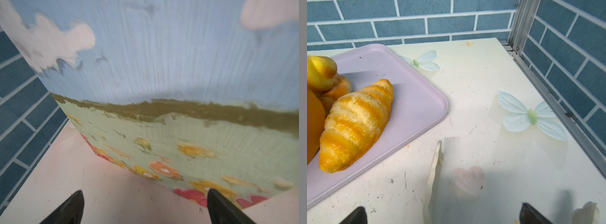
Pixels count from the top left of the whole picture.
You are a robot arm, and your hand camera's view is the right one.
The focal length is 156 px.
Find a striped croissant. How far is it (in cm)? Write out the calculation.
Location: (356, 125)
Endpoints: (328, 172), (377, 80)
Span in the image = sqrt((377 - 328)^2 + (172 - 80)^2) = 104 px
Real span ≈ 13.2 cm
Depth = focal length * real span / span in the image = 156 * 13.2 / 104 = 19.8 cm
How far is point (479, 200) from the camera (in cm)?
16.5
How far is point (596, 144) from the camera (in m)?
0.260
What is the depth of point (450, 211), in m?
0.159
